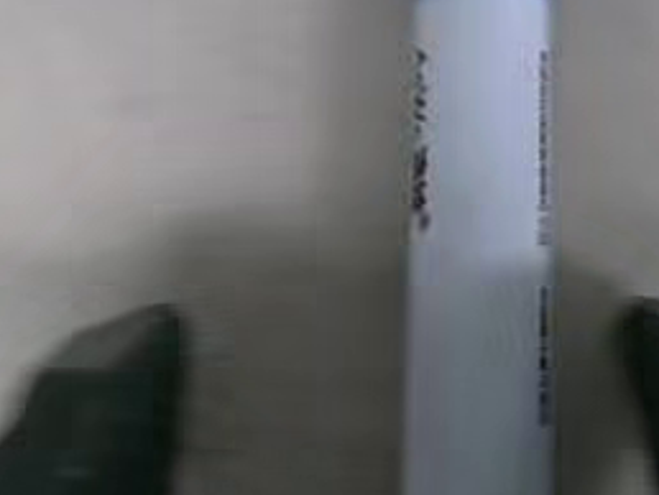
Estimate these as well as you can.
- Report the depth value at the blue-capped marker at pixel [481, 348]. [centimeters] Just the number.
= 9.3
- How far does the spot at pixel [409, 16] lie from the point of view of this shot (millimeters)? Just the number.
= 113
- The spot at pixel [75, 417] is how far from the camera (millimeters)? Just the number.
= 74
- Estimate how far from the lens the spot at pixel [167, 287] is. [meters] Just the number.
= 0.108
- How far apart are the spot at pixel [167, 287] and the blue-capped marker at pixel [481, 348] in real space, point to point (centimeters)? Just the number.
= 3.5
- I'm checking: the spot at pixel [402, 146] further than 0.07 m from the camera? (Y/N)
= Y
